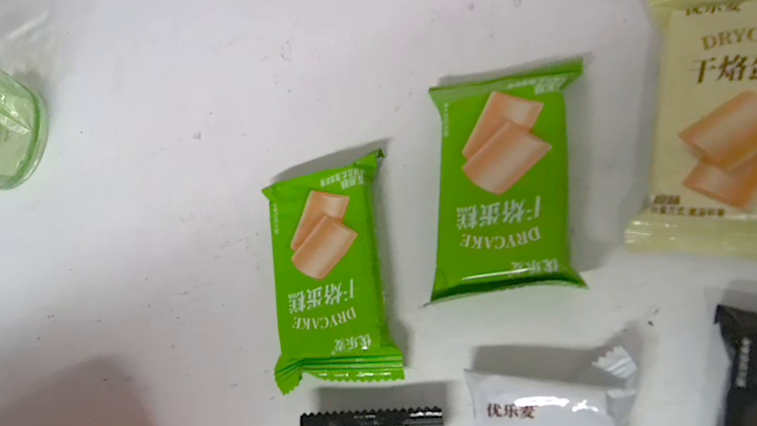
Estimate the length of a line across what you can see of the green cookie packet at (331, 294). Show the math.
True span ≈ 7.6 cm
Opposite edges: (319, 172), (340, 379)
Span in pixels = √((340 - 319)² + (379 - 172)²) = 208 px
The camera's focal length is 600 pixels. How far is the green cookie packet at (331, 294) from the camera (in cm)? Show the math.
Depth = focal length × true span / span in pixels = 600 × 7.6 / 208 = 21.9 cm
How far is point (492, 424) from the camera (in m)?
0.194
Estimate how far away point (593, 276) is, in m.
0.201
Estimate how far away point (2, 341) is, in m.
0.317
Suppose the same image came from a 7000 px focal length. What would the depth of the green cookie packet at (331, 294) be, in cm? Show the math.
Depth = focal length × true span / span in pixels = 7000 × 7.6 / 208 = 255.8 cm
